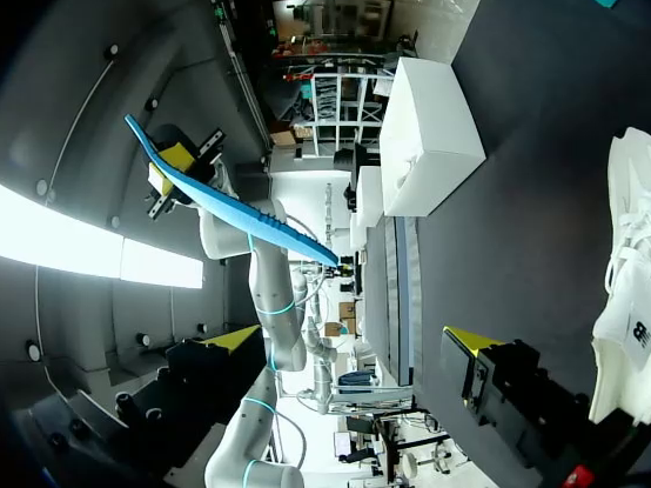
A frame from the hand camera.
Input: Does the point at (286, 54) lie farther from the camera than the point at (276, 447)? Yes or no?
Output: No
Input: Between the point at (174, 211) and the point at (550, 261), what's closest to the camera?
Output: The point at (550, 261)
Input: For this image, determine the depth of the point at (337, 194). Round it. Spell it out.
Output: Four hundred eighty-one centimetres
